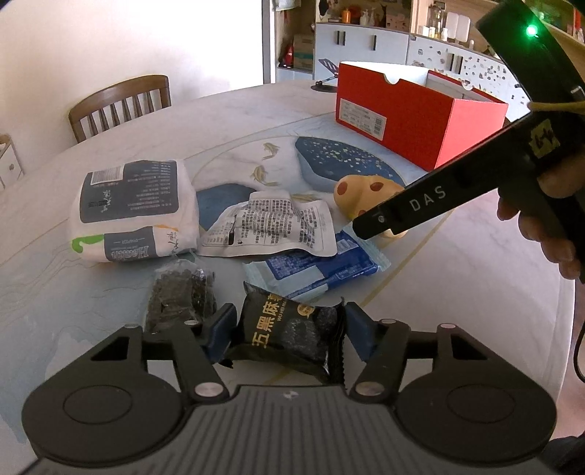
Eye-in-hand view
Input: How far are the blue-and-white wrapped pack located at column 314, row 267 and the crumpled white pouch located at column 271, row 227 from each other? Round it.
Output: 5 cm
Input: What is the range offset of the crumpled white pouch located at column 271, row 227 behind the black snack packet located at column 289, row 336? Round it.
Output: 8 cm
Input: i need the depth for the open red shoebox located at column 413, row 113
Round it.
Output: 30 cm
